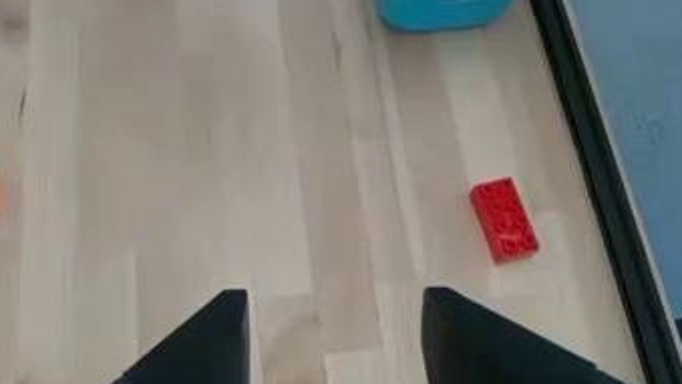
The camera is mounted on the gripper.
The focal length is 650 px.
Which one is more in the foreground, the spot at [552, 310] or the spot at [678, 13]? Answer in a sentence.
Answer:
The closer one is the spot at [552, 310].
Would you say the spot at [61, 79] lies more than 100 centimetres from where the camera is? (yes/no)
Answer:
no
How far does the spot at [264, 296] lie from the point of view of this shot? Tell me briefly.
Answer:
Close to 51.4 centimetres.
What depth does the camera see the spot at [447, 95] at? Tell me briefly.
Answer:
Approximately 60.6 centimetres.
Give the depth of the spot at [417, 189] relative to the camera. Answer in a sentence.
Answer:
It's 56.5 centimetres away.
